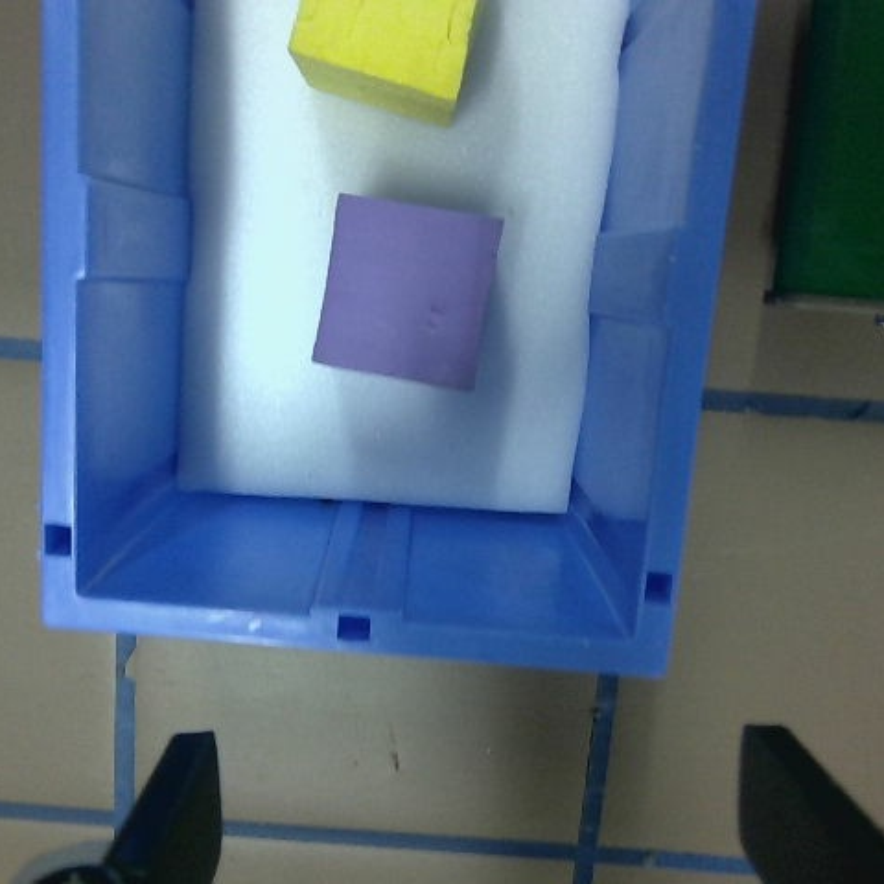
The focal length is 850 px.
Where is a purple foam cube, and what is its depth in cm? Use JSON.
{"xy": [411, 291], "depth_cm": 29.2}
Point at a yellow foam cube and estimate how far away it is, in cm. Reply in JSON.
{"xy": [380, 52], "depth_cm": 27.8}
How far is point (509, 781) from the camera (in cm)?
42.6
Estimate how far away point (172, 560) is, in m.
0.30
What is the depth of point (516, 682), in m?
0.42
